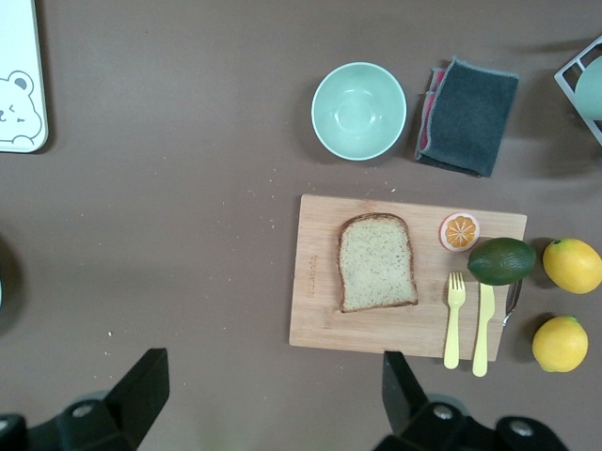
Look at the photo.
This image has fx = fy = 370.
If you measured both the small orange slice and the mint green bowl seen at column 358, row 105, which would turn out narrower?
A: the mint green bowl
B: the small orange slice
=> B
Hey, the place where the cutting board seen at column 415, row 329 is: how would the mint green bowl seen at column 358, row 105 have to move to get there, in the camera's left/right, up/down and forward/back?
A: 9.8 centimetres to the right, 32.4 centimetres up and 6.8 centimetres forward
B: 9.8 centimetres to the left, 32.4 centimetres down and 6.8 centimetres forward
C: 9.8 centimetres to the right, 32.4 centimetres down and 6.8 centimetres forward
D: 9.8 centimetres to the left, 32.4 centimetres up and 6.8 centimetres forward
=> C
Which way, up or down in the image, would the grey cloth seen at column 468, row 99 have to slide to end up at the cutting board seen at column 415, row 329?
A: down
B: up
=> A
